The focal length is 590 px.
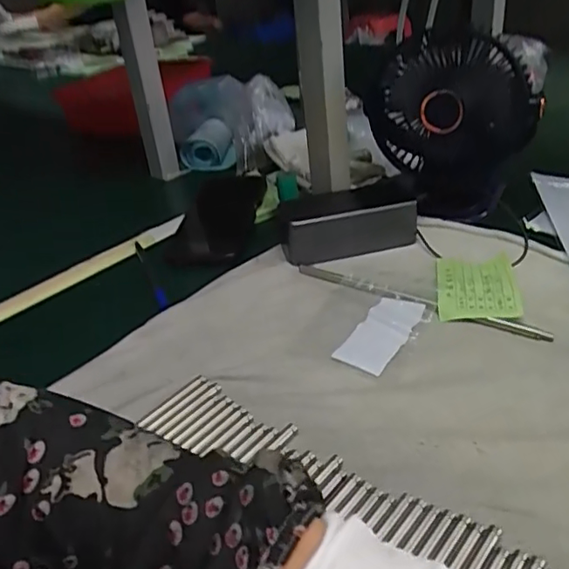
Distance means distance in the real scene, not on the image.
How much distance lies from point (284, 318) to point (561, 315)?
222 mm

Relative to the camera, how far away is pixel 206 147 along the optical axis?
2.881ft

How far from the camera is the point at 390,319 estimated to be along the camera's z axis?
48.7cm

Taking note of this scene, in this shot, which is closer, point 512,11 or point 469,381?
point 469,381

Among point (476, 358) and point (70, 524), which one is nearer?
point (70, 524)

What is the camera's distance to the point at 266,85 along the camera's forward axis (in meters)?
0.84

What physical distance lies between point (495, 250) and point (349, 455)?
0.28 m

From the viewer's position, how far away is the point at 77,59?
2.11 metres

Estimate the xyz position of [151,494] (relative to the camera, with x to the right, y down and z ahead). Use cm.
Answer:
(-5.4, 8.5, 24.0)

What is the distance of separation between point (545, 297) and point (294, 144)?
420 millimetres

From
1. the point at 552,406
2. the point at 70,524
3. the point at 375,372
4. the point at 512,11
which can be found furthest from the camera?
the point at 512,11

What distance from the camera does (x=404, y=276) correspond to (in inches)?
21.02

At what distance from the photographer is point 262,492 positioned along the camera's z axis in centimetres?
24.3

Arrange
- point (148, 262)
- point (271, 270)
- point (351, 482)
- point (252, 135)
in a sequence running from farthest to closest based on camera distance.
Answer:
point (252, 135) → point (148, 262) → point (271, 270) → point (351, 482)

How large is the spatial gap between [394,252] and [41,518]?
0.43 metres

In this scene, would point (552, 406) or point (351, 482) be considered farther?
point (552, 406)

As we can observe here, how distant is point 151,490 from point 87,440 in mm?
36

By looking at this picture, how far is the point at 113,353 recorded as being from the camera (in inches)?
19.21

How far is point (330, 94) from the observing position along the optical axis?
59.2 centimetres

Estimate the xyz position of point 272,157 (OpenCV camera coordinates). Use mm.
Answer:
(-16, -176, 818)

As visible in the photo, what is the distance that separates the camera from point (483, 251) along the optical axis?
1.819 ft

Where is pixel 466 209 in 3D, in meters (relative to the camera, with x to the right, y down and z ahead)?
(0.194, -0.081, 0.629)

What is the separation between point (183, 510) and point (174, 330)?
0.909 ft
